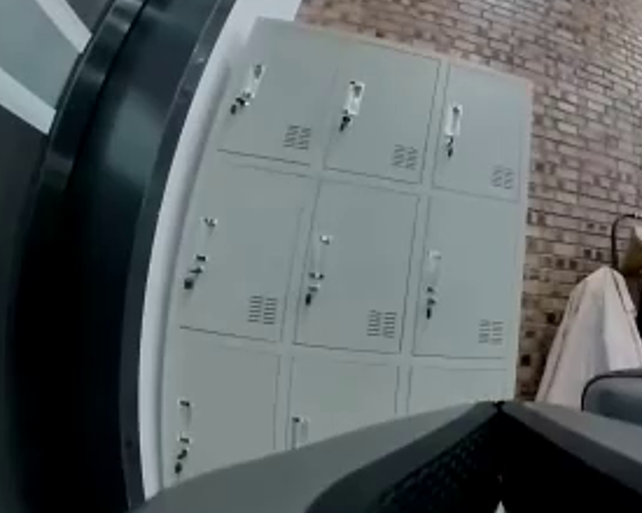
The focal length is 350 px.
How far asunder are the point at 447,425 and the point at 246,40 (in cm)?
119.0

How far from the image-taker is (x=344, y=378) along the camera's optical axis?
34.33 inches

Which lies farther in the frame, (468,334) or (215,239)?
(215,239)

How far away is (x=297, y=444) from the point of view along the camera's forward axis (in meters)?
0.867

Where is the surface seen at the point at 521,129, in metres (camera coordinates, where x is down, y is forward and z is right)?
(-0.395, 0.895, 0.571)

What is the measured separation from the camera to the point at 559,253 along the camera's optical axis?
1223 mm

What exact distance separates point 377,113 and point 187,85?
1.576 ft

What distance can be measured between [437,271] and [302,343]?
0.381 metres

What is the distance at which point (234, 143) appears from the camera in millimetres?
975

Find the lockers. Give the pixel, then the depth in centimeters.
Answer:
(349,264), 90.4 centimeters

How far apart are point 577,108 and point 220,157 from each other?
153.8 cm

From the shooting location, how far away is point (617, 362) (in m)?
0.803

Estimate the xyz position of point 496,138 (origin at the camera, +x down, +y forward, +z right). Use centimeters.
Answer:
(-35.2, 90.0, 48.2)

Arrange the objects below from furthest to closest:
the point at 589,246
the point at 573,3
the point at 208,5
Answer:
the point at 573,3, the point at 589,246, the point at 208,5

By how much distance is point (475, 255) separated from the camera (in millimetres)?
869

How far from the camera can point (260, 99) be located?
0.985 metres

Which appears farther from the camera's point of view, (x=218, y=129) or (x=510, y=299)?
(x=218, y=129)

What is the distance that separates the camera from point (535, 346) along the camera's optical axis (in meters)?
1.197
